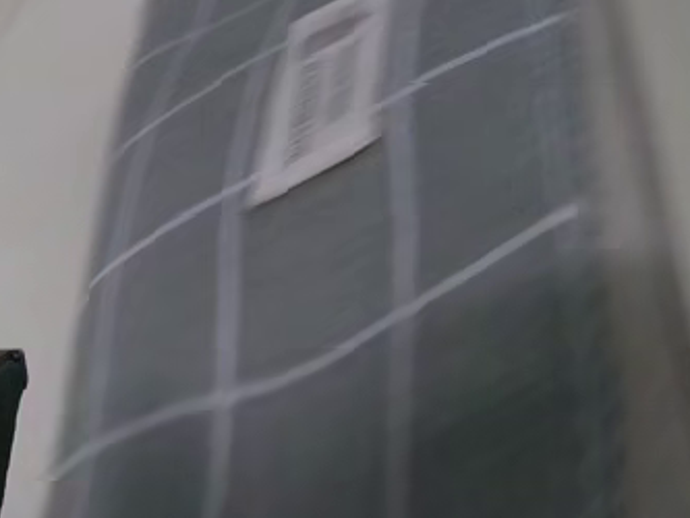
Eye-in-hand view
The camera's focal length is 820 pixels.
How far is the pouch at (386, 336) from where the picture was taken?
4.3 in
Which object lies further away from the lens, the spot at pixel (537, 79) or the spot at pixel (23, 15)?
the spot at pixel (23, 15)
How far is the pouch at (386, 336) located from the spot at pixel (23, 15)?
12.1 in
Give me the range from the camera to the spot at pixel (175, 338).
5.3 in
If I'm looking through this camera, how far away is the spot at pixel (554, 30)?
4.8 in
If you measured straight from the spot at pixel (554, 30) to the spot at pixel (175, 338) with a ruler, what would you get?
2.9 in
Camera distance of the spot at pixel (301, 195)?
5.3 in
